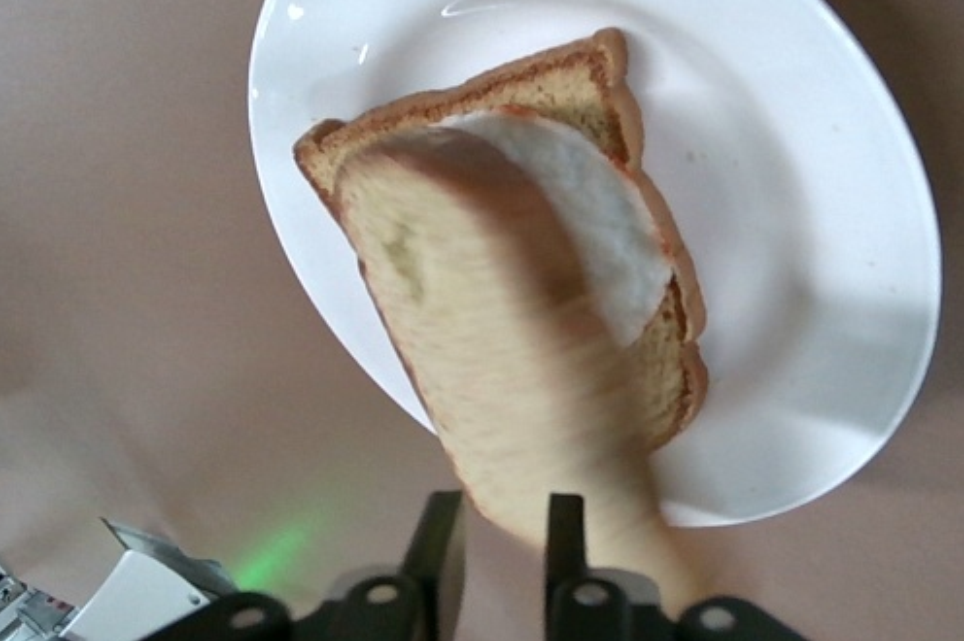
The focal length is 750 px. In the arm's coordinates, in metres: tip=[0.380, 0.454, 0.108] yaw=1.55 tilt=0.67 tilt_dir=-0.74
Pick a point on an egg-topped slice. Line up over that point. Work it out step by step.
Egg-topped slice: at (601, 216)
Going straight down, the gripper lands at: (603, 393)
Error right in the picture ≈ -0.013 m
Error up in the picture ≈ 0.039 m
Picture right, in the arm's axes = (cos(yaw), sin(yaw)) = (cos(1.55), sin(1.55)) = (0.021, 1.000)
Picture up, in the arm's axes = (-sin(yaw), cos(yaw)) = (-1.000, 0.021)
Move = error right · picture right + error up · picture up = -0.013 · (0.021, 1.000) + 0.039 · (-1.000, 0.021) = (-0.039, -0.012) m
Target = tip + move = (0.380, 0.454) + (-0.039, -0.012) = (0.341, 0.442) m
Length of the move = √((-0.039)² + (-0.012)²) = 0.041 m
Already lined up (within 0.02 m)? 0.041 ≥ 0.02, so no
